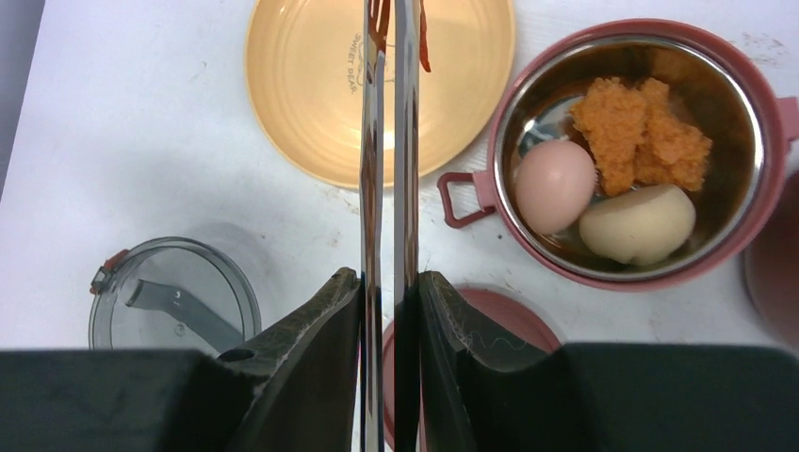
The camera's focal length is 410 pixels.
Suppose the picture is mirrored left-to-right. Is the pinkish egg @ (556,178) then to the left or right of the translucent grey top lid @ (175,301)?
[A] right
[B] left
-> [B]
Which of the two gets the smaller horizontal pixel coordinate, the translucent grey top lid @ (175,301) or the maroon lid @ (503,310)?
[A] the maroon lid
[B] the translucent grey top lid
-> [B]
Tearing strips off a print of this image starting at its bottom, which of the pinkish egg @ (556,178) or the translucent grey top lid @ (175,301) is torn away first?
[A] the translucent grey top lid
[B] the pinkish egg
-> [A]
